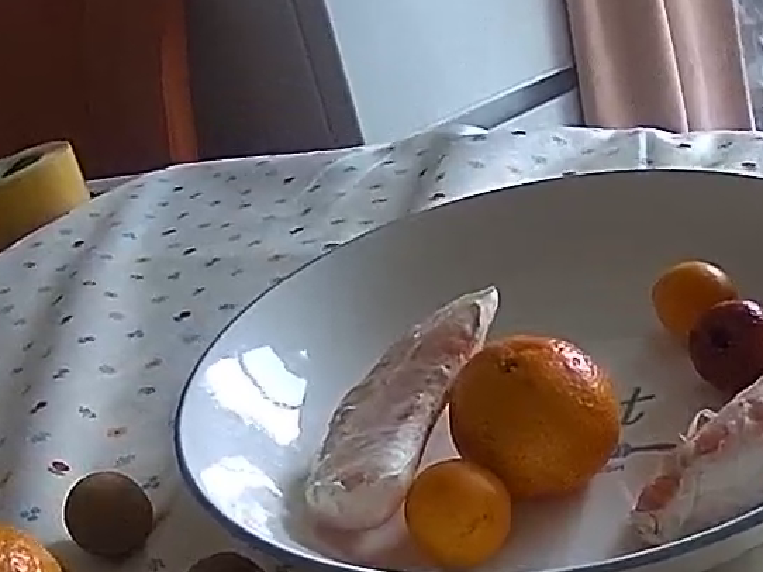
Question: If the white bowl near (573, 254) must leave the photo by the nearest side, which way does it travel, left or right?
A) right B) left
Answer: A)

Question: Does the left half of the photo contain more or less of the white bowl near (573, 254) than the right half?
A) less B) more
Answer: A)

